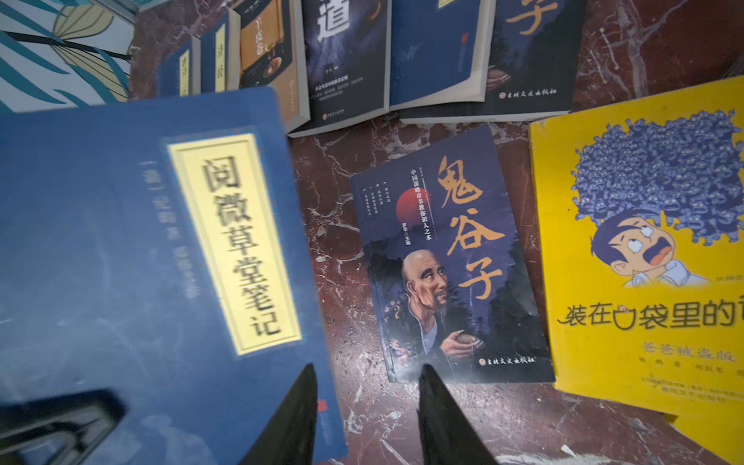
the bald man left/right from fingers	Right 5.7cm.
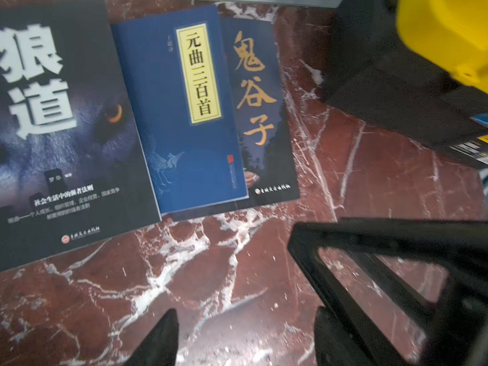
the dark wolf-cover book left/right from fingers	Left 18.2cm.
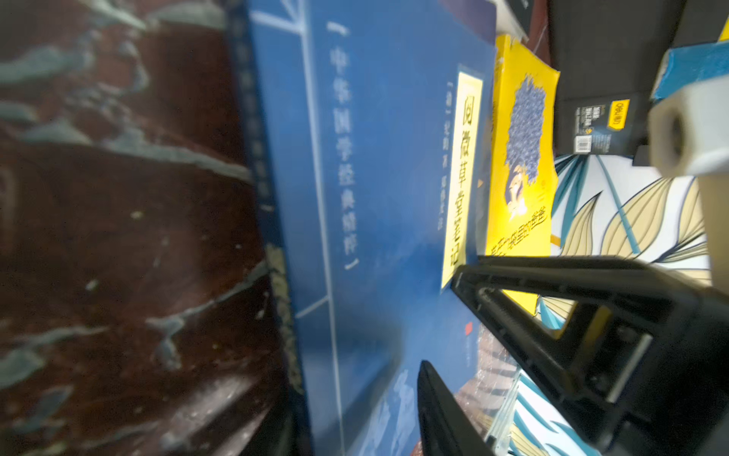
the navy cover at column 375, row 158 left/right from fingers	Right 0.3cm.
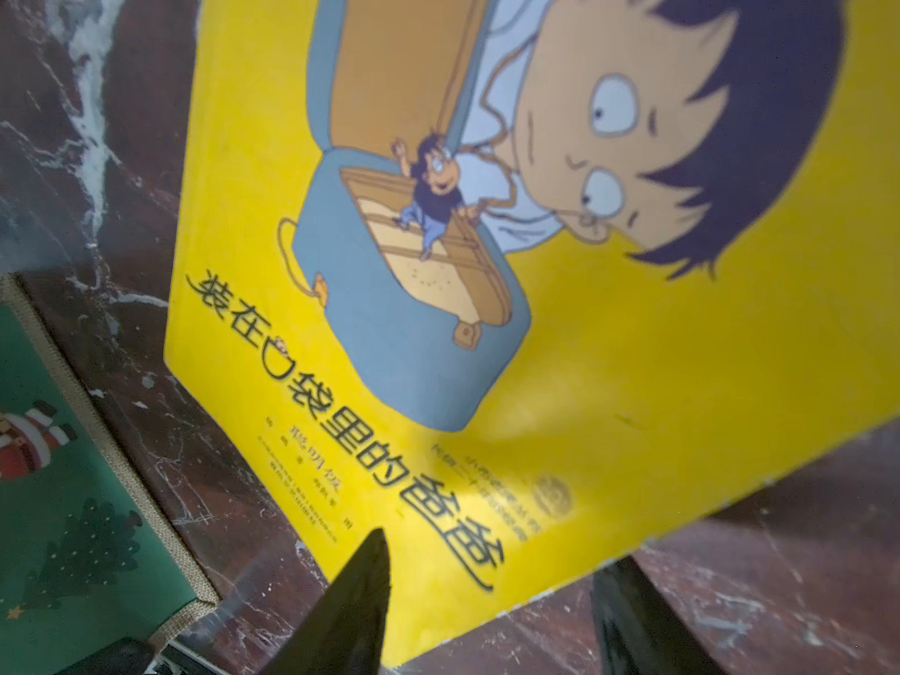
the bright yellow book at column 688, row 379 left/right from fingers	Right 3.5cm.
